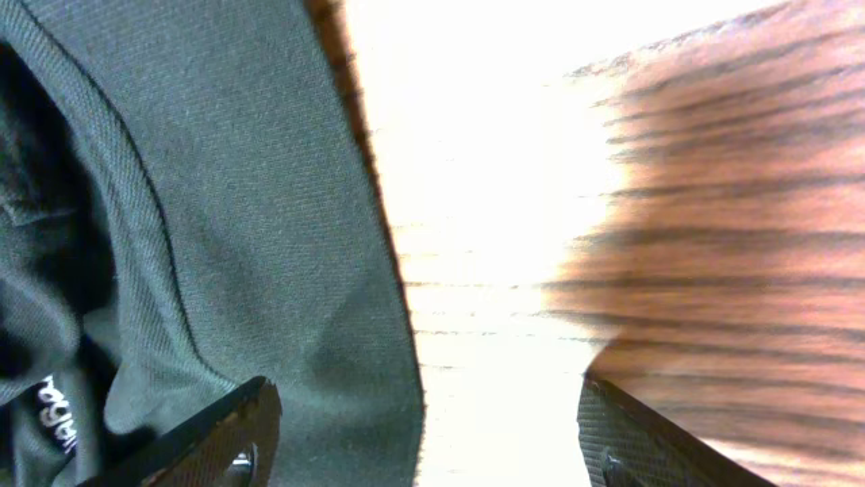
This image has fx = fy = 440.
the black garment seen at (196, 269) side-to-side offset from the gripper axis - left: 6.2 cm
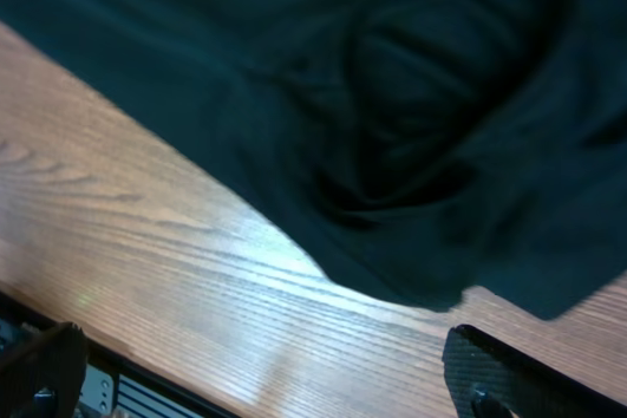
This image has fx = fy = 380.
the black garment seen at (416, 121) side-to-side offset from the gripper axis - right: 8.8 cm
